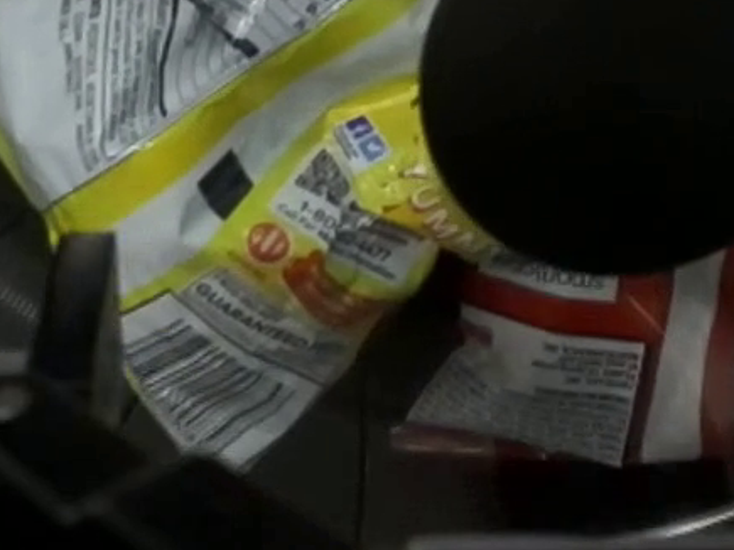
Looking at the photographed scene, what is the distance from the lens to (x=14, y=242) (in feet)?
0.878

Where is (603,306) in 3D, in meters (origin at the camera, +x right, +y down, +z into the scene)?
(0.048, 0.006, 0.264)

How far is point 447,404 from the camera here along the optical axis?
11.09 inches

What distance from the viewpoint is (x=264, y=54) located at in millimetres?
227

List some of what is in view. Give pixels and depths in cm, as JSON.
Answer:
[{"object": "darker red bag", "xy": [581, 370], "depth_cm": 27.0}]

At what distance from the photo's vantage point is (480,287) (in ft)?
0.886

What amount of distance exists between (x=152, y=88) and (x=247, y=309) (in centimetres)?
4.6

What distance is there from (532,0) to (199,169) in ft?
0.271

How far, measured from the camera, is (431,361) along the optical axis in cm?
28.0

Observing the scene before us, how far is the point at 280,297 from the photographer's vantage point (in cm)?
23.4

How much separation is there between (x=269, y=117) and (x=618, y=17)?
0.267 feet

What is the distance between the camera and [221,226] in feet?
0.743

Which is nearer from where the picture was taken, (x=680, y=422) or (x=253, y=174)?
(x=253, y=174)

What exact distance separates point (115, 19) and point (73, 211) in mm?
37

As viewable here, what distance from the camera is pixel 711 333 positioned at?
10.28 inches

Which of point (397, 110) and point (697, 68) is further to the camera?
point (397, 110)

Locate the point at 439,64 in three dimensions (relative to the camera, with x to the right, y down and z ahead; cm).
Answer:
(1.0, -2.8, 16.5)

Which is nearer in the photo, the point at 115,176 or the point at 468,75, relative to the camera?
the point at 468,75
